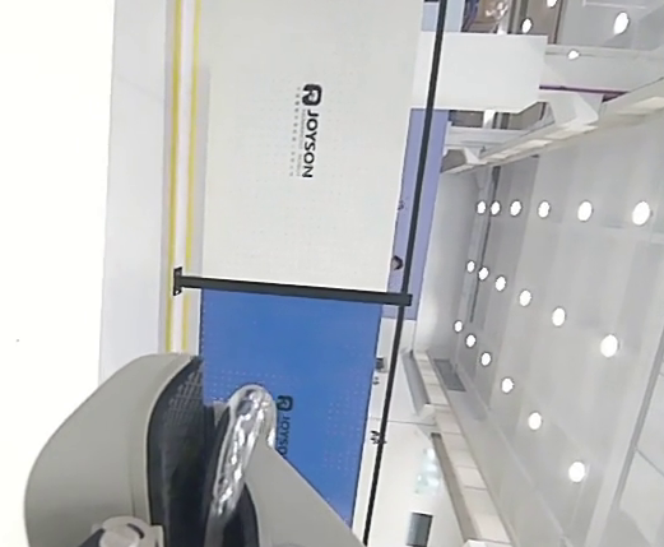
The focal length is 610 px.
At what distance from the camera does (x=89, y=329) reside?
0.530m

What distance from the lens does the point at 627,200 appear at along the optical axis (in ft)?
39.635

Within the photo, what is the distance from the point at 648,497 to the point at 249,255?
9.265 meters

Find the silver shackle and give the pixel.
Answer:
[238, 443]

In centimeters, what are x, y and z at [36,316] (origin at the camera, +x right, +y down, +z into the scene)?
(-21.7, 2.7, 42.9)

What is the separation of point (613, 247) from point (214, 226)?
1041.0 cm

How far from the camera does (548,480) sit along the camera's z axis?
37.413ft

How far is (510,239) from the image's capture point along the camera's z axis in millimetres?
13554

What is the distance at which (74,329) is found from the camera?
0.502 metres

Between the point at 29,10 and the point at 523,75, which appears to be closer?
the point at 29,10

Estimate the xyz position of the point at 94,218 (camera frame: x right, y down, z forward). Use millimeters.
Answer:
(-201, -50, 521)

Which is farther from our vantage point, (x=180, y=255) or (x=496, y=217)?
(x=496, y=217)

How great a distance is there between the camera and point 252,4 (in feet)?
9.715

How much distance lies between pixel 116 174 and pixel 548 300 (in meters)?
11.627

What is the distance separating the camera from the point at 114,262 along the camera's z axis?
7.837 ft

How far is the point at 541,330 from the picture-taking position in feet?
41.678

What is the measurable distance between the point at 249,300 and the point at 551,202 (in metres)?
11.430

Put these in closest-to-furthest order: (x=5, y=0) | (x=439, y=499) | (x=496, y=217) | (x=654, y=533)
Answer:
1. (x=5, y=0)
2. (x=654, y=533)
3. (x=439, y=499)
4. (x=496, y=217)
